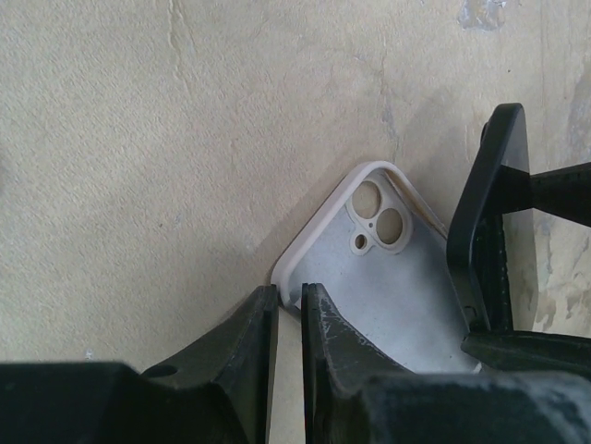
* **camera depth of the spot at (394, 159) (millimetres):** 182
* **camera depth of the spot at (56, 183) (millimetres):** 125
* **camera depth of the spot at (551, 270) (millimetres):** 248
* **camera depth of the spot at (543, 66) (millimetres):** 223
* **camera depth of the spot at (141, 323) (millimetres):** 140
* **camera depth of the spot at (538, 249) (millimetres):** 239
